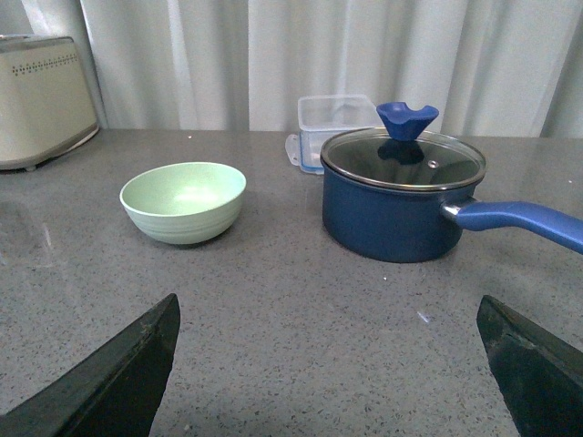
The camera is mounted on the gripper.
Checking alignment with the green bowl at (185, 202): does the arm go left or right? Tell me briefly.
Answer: Left, I think.
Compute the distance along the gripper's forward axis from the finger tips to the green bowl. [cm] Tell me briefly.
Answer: 32.4 cm in the pointing direction.
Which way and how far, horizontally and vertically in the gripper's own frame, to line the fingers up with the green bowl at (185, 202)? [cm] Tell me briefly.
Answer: Go 14.1 cm to the left and 13.3 cm down.
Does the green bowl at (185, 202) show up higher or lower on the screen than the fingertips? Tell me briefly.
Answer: The green bowl at (185, 202) is higher in the photo.
